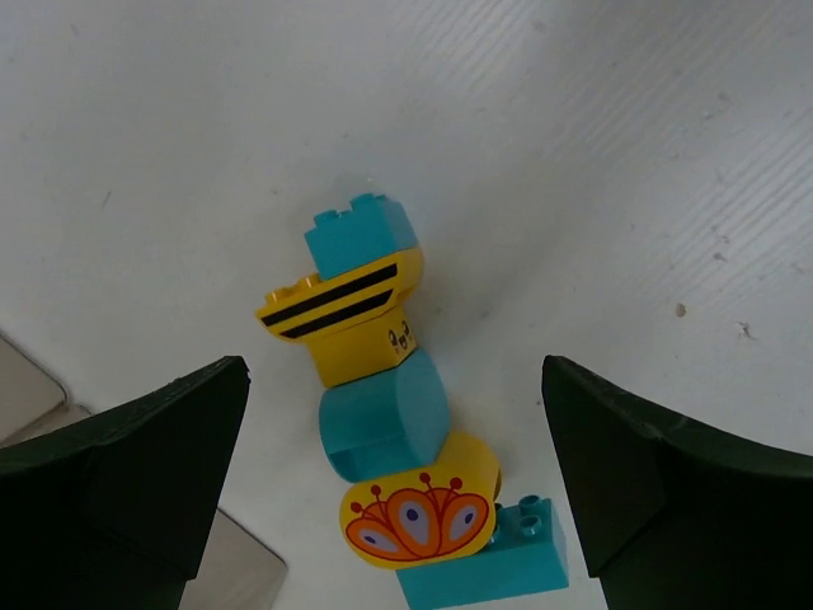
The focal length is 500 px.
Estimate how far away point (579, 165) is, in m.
0.186
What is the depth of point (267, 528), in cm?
27.9
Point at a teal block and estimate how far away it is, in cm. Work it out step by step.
Pixel: (385, 420)
Edges: (365, 378), (407, 469)
Size in pixels = sqrt((407 - 365)^2 + (469 - 378)^2) = 100 px
True size: about 3.7 cm
Distance from the camera = focal length * true size / size in pixels = 500 * 3.7 / 100 = 18.5 cm
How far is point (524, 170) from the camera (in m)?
0.190
